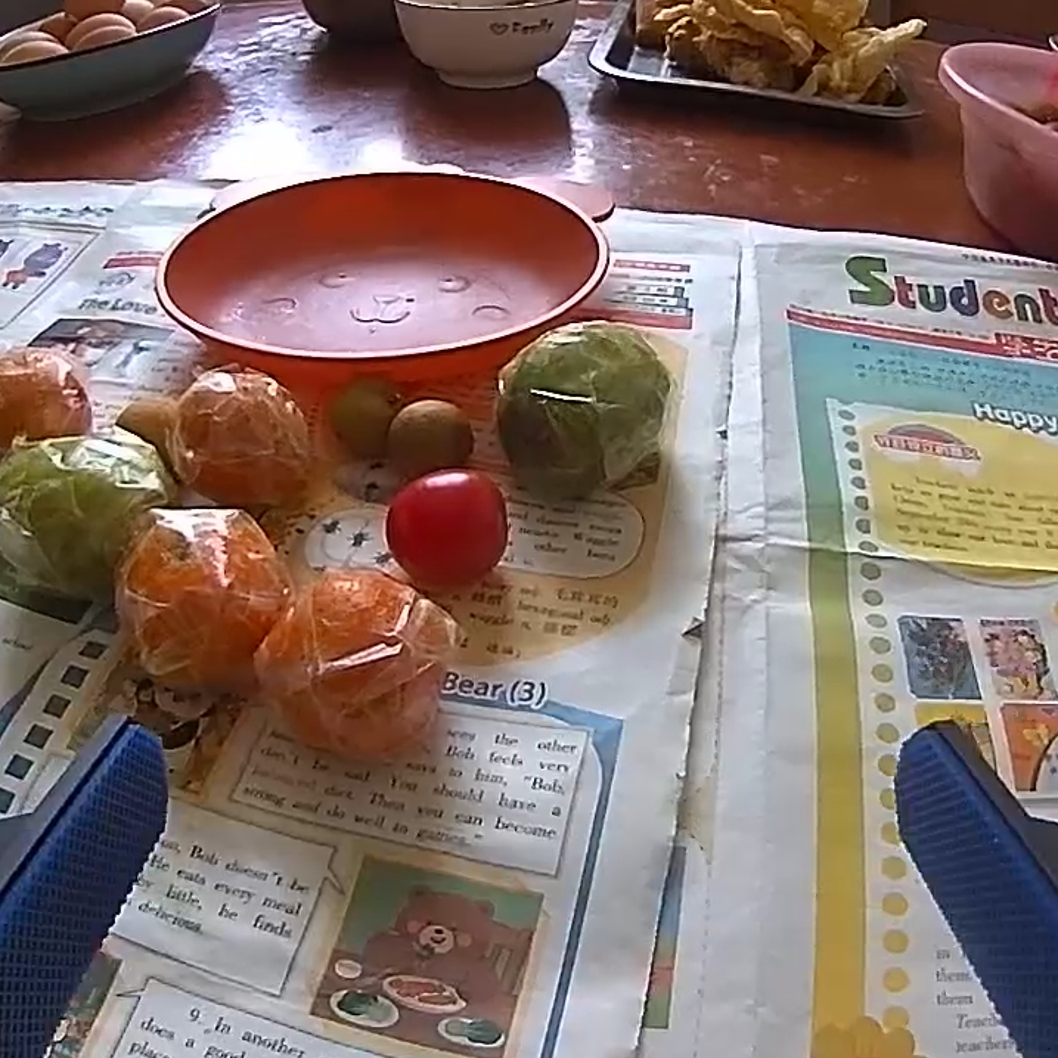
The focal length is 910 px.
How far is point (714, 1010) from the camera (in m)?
0.149
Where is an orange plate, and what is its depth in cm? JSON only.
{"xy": [405, 276], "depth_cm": 33.5}
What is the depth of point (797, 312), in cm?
32.3
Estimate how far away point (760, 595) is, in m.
0.225
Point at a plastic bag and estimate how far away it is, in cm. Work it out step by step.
Pixel: (356, 663)
Edge pixels: (308, 744), (409, 588)
Size in pixels = sqrt((409 - 308)^2 + (744 - 588)^2) = 186 px
Real size: about 3.8 cm
Distance = focal length * real size / size in pixels = 910 * 3.8 / 186 = 18.6 cm
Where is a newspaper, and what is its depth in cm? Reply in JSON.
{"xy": [347, 1035], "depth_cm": 14.4}
